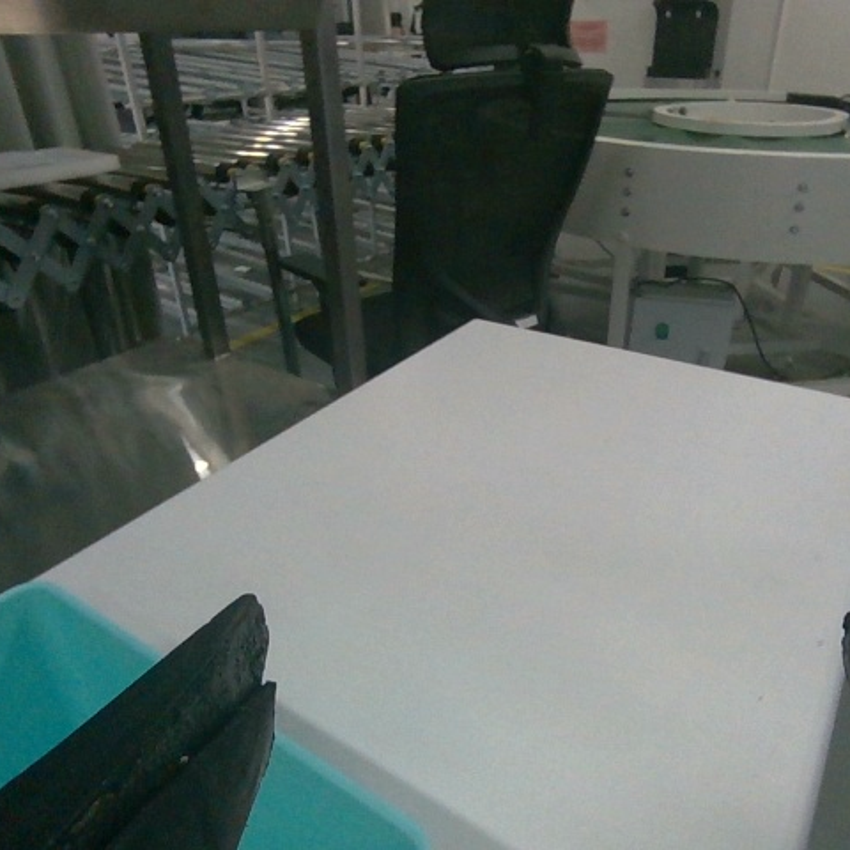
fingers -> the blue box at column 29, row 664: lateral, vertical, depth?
left 0.219 m, down 0.176 m and forward 0.149 m
